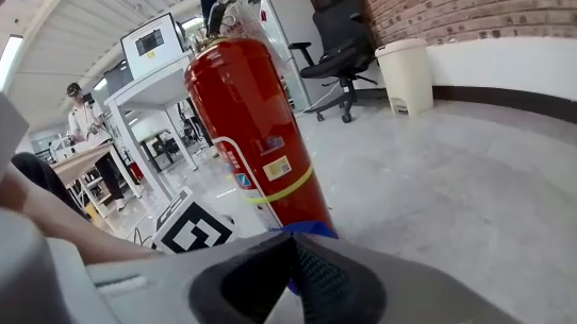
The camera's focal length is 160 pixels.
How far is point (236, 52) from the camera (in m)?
0.16
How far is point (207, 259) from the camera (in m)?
0.06
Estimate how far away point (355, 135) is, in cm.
81.5
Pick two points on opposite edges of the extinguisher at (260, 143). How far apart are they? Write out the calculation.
Actual size ≈ 10.7 cm
Edges: (223, 158), (298, 129)
Apparent size = √((298 - 223)² + (158 - 129)²) = 80 px
